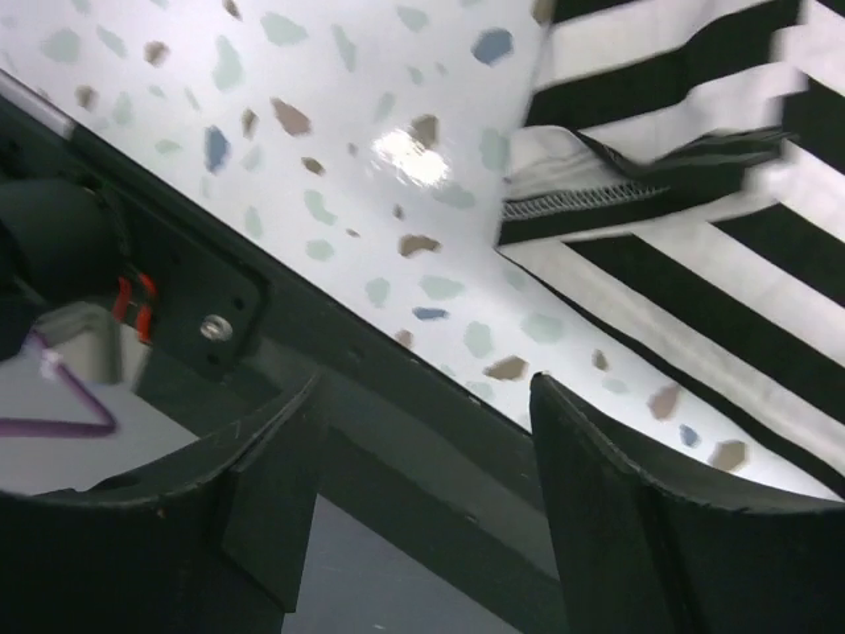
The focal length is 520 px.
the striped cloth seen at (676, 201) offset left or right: right: 9.9 cm
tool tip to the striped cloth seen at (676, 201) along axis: 9.0 cm
